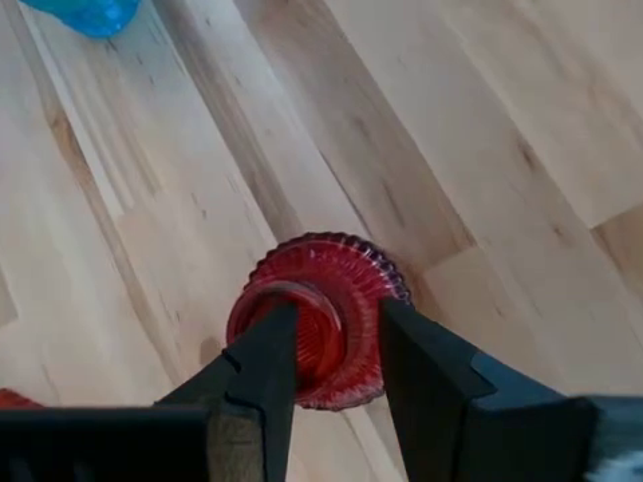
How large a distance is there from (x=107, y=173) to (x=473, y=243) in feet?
0.720

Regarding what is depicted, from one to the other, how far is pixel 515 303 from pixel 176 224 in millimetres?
186

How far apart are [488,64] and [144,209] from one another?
20.6 centimetres

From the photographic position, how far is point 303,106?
0.239 m

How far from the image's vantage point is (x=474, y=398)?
0.202ft

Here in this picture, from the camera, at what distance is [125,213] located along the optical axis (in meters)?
0.262

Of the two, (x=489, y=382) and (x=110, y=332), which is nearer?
(x=489, y=382)

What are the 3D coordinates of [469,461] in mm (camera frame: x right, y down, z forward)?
(21, 31, 62)

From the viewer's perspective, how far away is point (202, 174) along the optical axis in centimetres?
25.1

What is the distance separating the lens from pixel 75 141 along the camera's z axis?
0.274 metres

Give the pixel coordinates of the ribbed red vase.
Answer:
(322, 284)

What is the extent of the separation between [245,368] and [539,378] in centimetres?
18.2

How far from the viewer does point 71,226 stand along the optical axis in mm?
271

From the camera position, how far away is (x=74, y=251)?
0.883 feet

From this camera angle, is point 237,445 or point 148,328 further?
point 148,328

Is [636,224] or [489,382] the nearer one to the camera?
[489,382]

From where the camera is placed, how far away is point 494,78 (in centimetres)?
21.7

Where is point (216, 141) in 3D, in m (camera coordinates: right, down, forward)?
(-0.062, -0.058, 0.250)
